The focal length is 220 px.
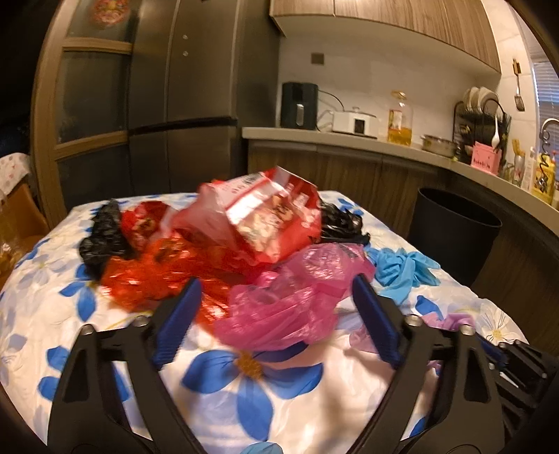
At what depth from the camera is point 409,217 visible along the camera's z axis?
0.874m

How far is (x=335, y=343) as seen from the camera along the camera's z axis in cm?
15.8

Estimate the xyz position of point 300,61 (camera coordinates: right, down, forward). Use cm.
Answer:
(16.2, -110.1, 115.2)

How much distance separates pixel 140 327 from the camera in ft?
0.208

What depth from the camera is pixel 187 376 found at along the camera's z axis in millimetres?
115

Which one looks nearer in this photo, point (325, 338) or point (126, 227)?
point (325, 338)

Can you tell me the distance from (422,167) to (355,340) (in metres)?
0.919

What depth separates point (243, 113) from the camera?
34.75 inches

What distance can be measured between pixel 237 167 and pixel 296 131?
0.305 meters

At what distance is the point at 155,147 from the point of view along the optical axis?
91.6 centimetres

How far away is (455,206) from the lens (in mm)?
411

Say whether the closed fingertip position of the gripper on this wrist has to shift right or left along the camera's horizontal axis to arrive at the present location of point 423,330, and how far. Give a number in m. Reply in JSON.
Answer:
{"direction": "right", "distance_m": 0.057}

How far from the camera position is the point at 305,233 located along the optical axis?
21.0cm

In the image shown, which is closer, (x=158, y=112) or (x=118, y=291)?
(x=118, y=291)

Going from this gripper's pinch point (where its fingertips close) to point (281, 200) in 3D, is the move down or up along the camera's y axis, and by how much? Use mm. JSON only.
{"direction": "up", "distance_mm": 58}

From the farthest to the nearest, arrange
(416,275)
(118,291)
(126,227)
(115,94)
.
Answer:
(115,94), (416,275), (126,227), (118,291)

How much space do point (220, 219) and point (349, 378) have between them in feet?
0.530

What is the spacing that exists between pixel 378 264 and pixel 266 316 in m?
0.179

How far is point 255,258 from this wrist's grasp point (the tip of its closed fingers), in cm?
3.5

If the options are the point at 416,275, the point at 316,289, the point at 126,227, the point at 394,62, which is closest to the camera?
the point at 316,289

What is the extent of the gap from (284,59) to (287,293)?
5.162ft

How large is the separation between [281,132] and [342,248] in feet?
2.737

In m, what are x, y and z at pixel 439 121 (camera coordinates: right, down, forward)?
(1.143, -0.711, 1.041)

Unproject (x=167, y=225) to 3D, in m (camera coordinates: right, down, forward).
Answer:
(-0.132, 0.004, 0.234)

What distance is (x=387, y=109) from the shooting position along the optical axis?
1129 millimetres

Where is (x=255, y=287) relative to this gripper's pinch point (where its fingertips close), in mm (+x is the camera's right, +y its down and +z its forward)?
(-14, 8, 4)

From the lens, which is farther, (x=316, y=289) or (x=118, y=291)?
(x=118, y=291)
